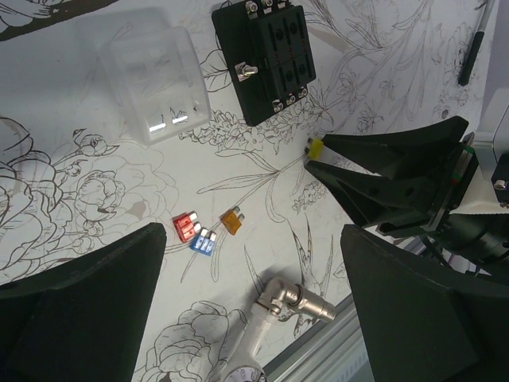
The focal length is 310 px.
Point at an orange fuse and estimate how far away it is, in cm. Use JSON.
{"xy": [231, 221], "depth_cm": 25.8}
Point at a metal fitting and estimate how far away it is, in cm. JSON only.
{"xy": [293, 301], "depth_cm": 30.4}
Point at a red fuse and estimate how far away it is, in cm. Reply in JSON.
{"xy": [184, 222], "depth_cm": 23.0}
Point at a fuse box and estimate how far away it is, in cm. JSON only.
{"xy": [266, 60], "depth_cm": 22.4}
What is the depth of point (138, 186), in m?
0.21
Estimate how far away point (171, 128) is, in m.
0.19
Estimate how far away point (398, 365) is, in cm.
9.0
